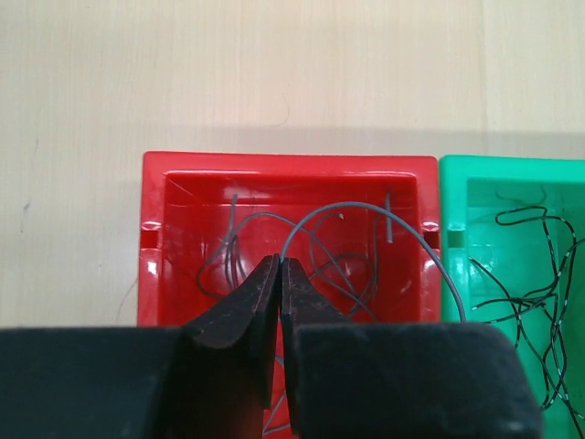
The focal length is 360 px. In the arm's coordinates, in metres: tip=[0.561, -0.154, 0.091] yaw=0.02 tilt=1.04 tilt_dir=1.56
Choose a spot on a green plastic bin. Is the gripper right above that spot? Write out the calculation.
Green plastic bin: pixel (480, 187)
Where the gripper would land: (281, 263)
Offset right in the picture ~ 0.090 m
Offset up in the picture ~ 0.033 m
Picture right, in the arm's axes = (cos(yaw), sin(yaw)) = (cos(0.02), sin(0.02)) = (1.000, 0.020)
Picture up, in the arm's axes = (-sin(yaw), cos(yaw)) = (-0.020, 1.000)
Move = offset right * picture right + offset up * picture up = 0.090 * (1.000, 0.020) + 0.033 * (-0.020, 1.000) = (0.089, 0.035) m
Goal = tip + move = (0.561, -0.154) + (0.089, 0.035) = (0.650, -0.119) m
Length of the move = sqrt(0.089**2 + 0.035**2) = 0.096 m
Lined up (within 0.02 m)? 0.096 >= 0.02, so no
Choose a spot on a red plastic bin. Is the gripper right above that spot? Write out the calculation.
Red plastic bin: pixel (189, 187)
Where the gripper would land: (281, 263)
Offset right in the picture ~ -0.041 m
Offset up in the picture ~ 0.035 m
Picture right, in the arm's axes = (cos(yaw), sin(yaw)) = (cos(0.02), sin(0.02)) = (1.000, 0.020)
Picture up, in the arm's axes = (-sin(yaw), cos(yaw)) = (-0.020, 1.000)
Move = offset right * picture right + offset up * picture up = -0.041 * (1.000, 0.020) + 0.035 * (-0.020, 1.000) = (-0.042, 0.034) m
Goal = tip + move = (0.561, -0.154) + (-0.042, 0.034) = (0.519, -0.120) m
Length of the move = sqrt((-0.042)**2 + 0.034**2) = 0.054 m
Lined up (within 0.02 m)? 0.054 >= 0.02, so no
